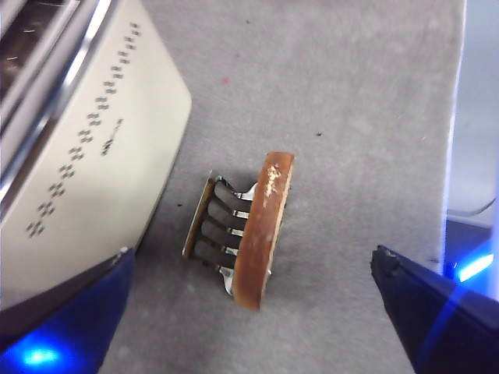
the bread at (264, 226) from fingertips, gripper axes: 6 mm to the right; 22 mm down; 71 mm forward
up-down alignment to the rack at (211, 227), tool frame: 93 mm down
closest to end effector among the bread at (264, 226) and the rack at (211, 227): bread
